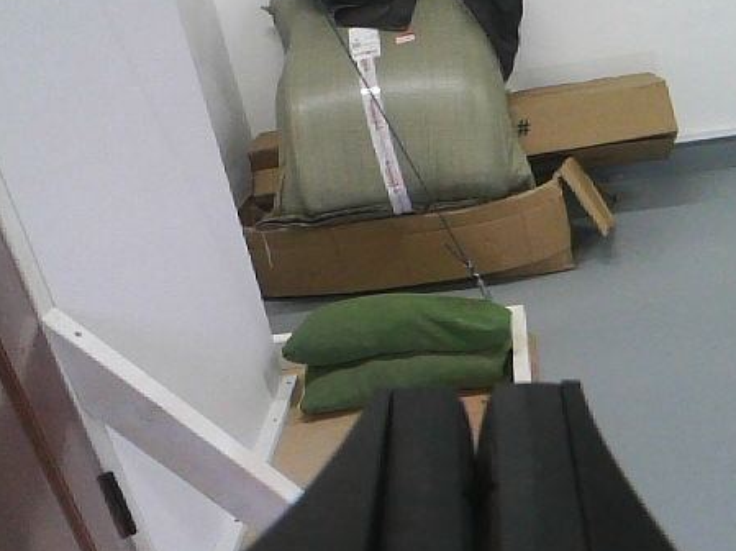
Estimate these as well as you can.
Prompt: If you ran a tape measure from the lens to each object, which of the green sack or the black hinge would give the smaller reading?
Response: The black hinge.

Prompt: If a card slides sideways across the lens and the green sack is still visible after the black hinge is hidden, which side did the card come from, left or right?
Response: Left.

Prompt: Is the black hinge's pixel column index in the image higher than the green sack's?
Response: No.

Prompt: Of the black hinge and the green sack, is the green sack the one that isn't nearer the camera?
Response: Yes.

